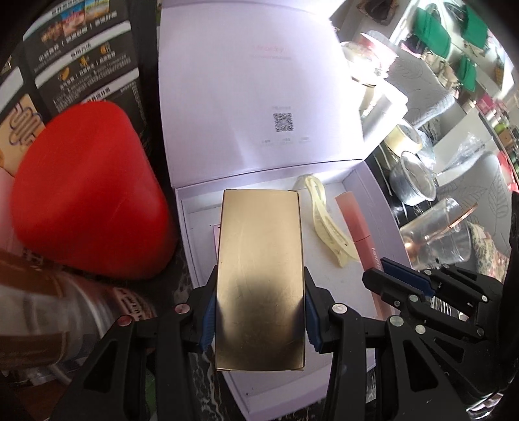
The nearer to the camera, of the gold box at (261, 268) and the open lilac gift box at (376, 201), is the gold box.
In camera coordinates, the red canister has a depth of 63 mm.
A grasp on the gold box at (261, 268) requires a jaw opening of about 44 mm.
